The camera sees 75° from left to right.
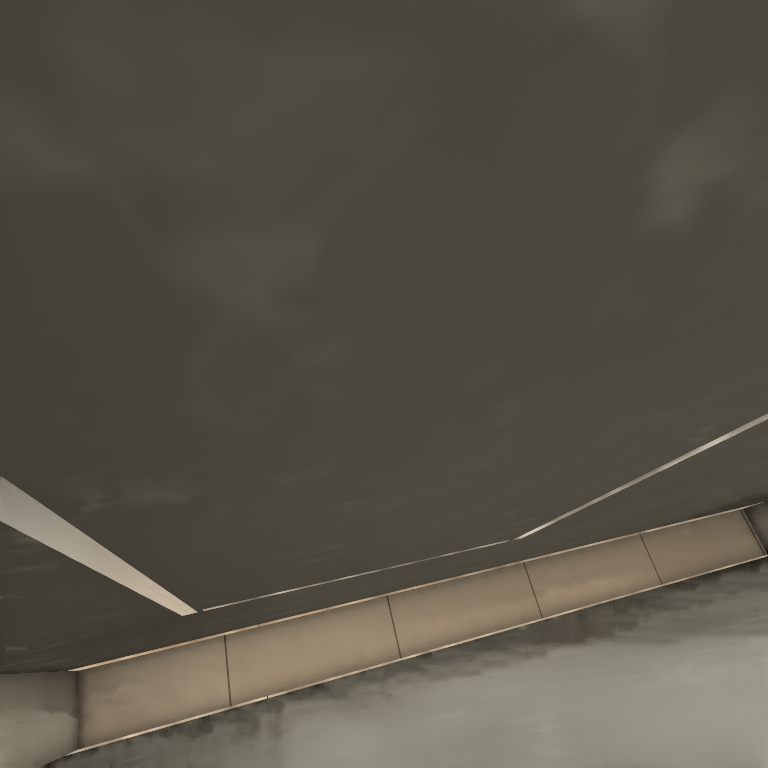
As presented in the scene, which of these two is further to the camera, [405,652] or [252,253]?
[405,652]

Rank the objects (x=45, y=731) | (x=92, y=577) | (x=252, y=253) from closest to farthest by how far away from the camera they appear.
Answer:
(x=252, y=253)
(x=92, y=577)
(x=45, y=731)

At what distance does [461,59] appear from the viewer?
6.6cm

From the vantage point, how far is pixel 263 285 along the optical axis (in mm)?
97

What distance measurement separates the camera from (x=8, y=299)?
0.09 metres

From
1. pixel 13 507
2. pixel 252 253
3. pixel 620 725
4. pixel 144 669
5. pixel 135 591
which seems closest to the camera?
pixel 252 253

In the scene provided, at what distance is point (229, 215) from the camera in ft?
0.26

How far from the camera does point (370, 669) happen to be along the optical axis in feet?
3.03

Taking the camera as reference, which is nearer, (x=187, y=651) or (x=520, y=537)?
(x=520, y=537)

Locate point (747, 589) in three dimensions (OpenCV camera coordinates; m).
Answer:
(0.430, 0.243, 0.595)

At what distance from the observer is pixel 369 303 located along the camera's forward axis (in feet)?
0.36

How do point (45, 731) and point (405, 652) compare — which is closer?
point (45, 731)

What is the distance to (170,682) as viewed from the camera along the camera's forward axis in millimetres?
919

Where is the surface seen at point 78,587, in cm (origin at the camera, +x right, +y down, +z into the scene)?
(-17.9, 11.9, 29.5)

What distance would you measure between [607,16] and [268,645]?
1098mm

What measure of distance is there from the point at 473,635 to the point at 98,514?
103.7 cm

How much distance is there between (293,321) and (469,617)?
1.11m

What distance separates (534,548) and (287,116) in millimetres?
896

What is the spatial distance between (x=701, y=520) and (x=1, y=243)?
1556mm

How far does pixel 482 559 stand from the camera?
0.81 metres

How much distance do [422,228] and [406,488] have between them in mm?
194

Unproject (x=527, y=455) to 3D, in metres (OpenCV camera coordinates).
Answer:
(0.076, 0.038, 0.266)

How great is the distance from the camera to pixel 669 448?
0.34 m
